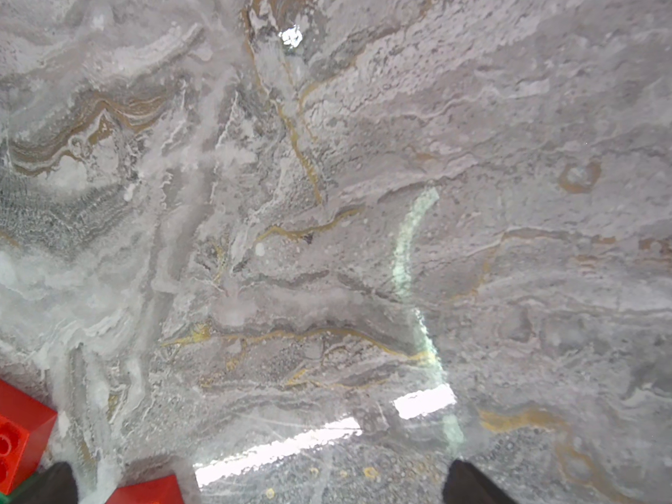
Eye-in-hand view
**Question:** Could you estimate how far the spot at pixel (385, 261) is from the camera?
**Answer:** 0.165 metres

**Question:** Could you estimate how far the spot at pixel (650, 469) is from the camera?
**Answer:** 0.175 metres

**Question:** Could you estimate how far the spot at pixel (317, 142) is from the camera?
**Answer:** 0.161 metres

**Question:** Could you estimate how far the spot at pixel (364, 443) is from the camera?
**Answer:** 0.168 metres

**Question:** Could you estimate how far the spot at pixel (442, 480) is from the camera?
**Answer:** 0.171 metres

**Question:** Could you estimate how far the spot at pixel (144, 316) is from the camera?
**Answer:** 0.159 metres

